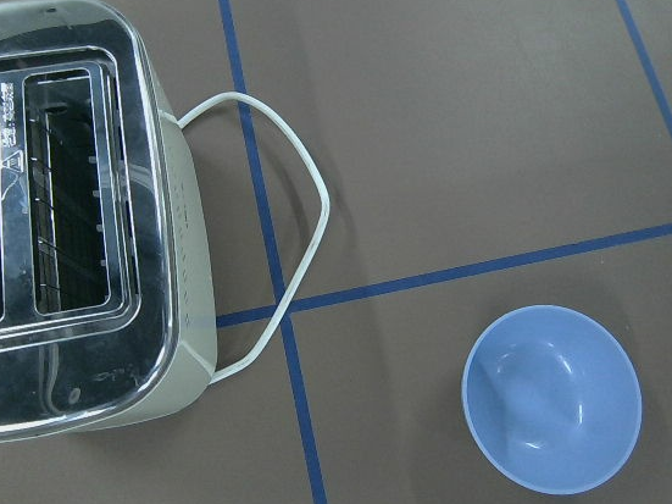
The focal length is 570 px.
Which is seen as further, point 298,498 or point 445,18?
point 445,18

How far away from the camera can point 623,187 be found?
52.6cm

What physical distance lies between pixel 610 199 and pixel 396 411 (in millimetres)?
278

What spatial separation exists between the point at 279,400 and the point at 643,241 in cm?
35.5

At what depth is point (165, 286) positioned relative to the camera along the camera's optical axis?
0.305 meters

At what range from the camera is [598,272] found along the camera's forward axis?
50.4 cm

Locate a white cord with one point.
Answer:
(325, 206)

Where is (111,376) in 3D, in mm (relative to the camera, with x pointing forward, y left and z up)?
(291, 115, -64)

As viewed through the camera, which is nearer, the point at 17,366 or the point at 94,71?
the point at 17,366

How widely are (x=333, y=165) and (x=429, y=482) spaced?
282mm

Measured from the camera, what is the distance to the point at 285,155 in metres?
0.516

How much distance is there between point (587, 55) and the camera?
56.0 centimetres

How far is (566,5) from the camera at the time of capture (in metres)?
0.574

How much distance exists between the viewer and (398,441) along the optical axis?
0.460m

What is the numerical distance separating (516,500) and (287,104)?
395mm

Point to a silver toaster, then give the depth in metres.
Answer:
(53, 215), 0.347 metres

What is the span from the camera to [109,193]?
31.6 centimetres

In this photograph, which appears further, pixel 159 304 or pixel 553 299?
pixel 553 299

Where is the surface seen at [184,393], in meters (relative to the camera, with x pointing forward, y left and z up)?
(0.408, 0.108, -0.101)
